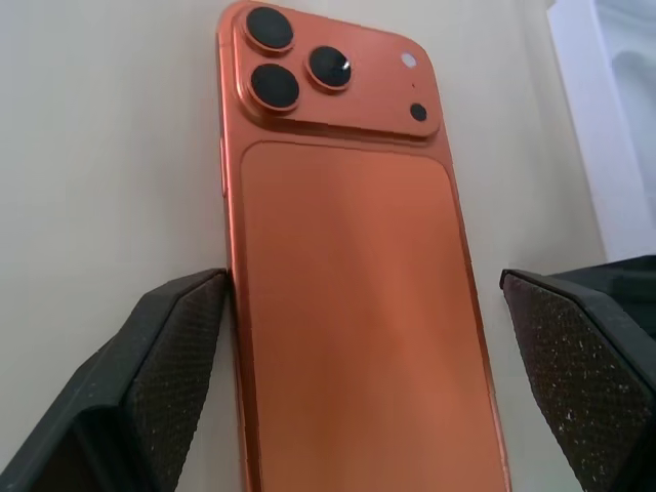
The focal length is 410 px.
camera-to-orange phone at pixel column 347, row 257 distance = 10 centimeters
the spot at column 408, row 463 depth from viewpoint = 10 centimeters
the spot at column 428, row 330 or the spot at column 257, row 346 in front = The spot at column 257, row 346
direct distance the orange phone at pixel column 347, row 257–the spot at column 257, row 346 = 3 centimeters
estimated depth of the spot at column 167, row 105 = 11 centimeters
